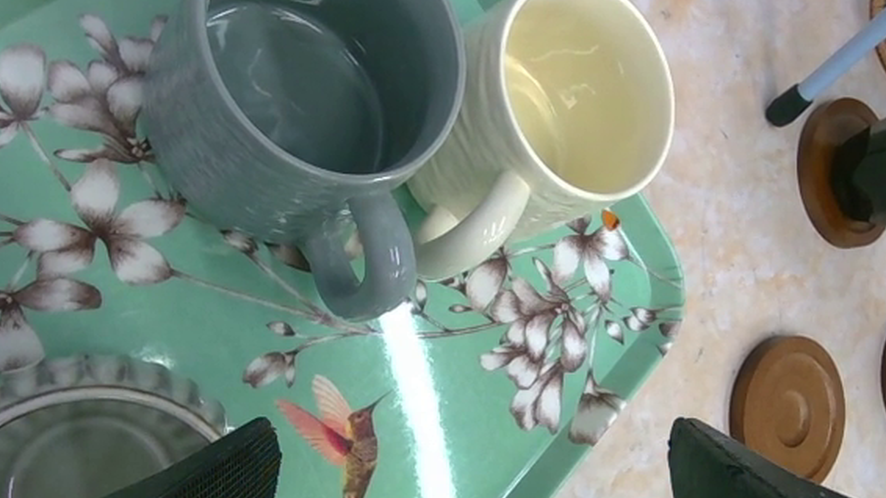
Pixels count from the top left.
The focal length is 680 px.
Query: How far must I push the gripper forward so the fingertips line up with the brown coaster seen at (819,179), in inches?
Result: Around 12.5 in
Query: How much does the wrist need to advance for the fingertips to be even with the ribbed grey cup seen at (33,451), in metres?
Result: Around 0.041 m
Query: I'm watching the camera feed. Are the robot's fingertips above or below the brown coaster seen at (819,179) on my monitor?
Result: Below
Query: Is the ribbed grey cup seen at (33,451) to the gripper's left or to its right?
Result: Left
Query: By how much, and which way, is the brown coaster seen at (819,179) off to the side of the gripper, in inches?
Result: Right: 9.6 in
